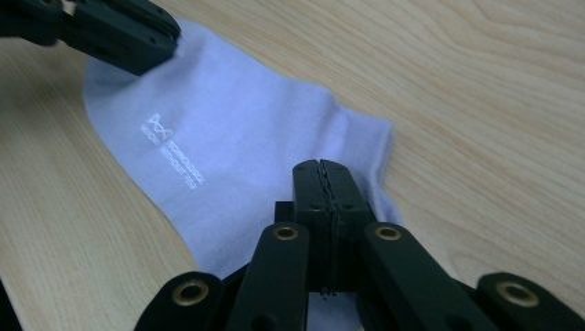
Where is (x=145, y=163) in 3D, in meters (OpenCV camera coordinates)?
(-0.068, -0.001, 0.139)

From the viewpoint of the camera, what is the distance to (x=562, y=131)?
0.409ft

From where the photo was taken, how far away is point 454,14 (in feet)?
0.53

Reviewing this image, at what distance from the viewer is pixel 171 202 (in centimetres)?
12.9

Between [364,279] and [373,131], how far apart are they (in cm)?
5.5

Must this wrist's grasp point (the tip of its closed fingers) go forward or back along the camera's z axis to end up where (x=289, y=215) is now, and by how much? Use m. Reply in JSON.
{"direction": "back", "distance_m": 0.027}

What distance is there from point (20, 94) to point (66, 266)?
113mm

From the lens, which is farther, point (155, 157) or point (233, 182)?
point (155, 157)

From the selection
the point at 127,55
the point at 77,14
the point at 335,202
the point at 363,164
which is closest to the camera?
the point at 335,202

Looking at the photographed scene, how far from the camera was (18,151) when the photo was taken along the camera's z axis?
152mm

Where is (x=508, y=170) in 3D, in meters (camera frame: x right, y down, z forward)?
(0.087, 0.002, 0.120)

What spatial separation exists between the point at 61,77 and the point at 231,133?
0.403 ft

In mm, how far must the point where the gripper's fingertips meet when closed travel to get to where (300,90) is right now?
38

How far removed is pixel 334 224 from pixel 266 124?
0.188 feet

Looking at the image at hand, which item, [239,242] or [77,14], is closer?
[239,242]

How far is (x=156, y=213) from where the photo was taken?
0.13m

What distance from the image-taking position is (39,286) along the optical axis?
120mm

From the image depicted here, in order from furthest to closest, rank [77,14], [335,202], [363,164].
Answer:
1. [77,14]
2. [363,164]
3. [335,202]

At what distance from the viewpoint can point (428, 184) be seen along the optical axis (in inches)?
4.77

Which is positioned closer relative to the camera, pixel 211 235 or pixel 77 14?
pixel 211 235

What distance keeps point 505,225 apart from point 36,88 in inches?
9.56

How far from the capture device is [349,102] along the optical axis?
14.3 cm

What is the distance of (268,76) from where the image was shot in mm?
148

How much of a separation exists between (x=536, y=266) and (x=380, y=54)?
0.368ft

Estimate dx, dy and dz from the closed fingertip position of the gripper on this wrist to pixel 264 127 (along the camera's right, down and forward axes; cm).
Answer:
(-2.0, -2.1, 0.7)

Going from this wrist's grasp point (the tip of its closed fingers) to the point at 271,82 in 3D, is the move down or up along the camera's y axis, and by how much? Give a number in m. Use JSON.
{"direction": "up", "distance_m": 0.047}

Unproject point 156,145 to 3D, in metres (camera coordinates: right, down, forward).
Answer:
(-0.063, -0.009, 0.140)
